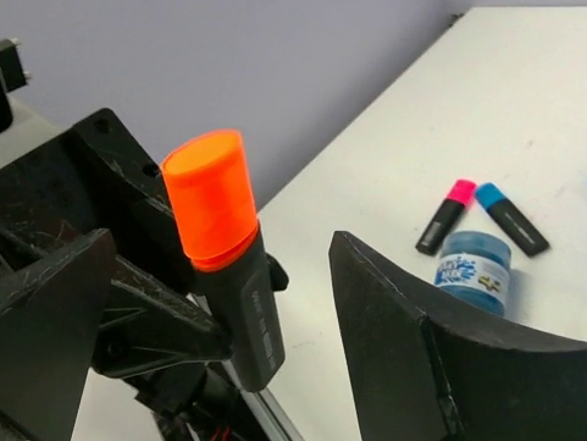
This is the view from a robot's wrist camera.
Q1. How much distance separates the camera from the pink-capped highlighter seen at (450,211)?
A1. 56.0 centimeters

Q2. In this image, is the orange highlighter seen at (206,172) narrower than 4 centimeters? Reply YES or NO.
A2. YES

